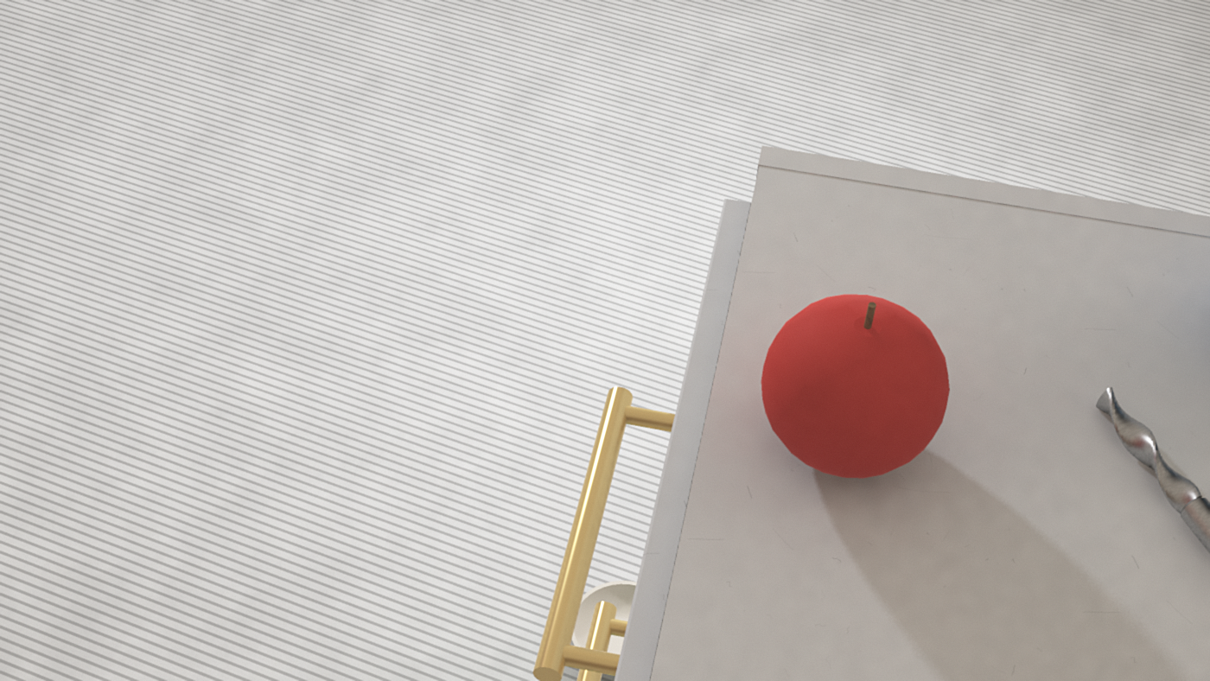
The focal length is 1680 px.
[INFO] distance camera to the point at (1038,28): 6.1 feet.
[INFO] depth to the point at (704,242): 5.2 feet.
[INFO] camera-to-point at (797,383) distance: 1.8 feet.
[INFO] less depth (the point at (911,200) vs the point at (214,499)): The point at (911,200).
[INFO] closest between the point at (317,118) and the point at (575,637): The point at (575,637).
